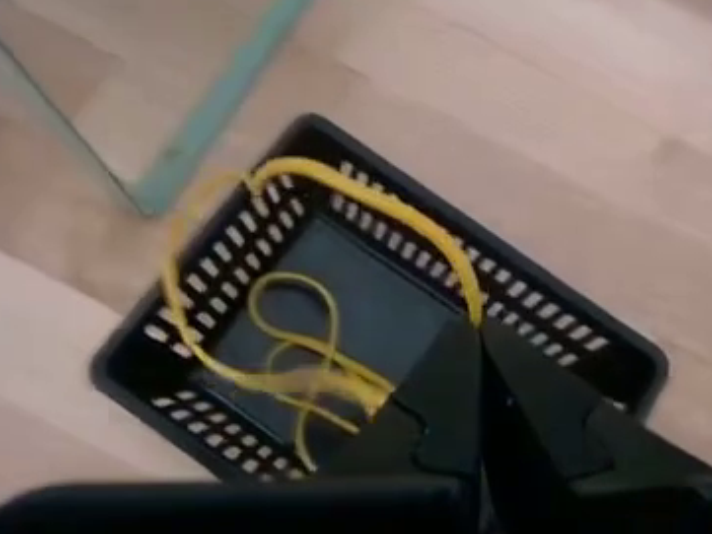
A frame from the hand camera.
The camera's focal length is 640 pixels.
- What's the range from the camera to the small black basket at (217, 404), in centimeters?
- 24.7 cm.
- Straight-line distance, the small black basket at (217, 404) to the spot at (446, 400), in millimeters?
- 187 mm.
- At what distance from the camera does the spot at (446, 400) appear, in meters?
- 0.074 m.
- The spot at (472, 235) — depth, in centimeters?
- 22.0 cm.
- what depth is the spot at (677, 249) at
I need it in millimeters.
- 278 mm.
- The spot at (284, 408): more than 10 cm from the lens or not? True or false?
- True.
